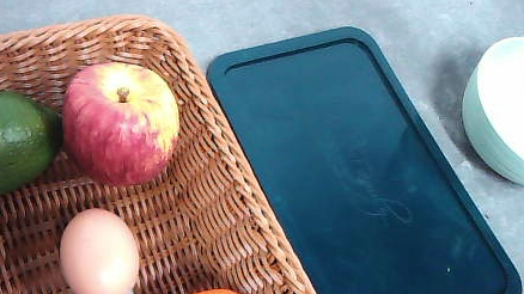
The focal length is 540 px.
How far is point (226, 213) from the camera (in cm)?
34.4
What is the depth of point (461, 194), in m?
0.443
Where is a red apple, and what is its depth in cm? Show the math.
Pixel: (120, 106)
Endpoints: (121, 63), (121, 184)
Size in the image = 184 - 63 = 121 px
Physical size ~ 7.5 cm
Depth = focal length * physical size / size in the image = 540 * 7.5 / 121 = 33.5 cm
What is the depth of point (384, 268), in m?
0.400
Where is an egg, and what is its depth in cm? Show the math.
Pixel: (98, 244)
Endpoints: (60, 258), (138, 258)
Size in the image = 138 - 60 = 78 px
Physical size ~ 4.3 cm
Depth = focal length * physical size / size in the image = 540 * 4.3 / 78 = 29.8 cm
